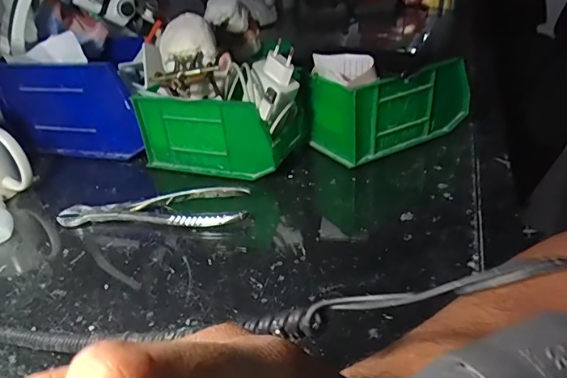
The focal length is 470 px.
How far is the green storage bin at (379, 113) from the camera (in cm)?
53.4
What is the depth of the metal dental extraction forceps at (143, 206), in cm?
46.6
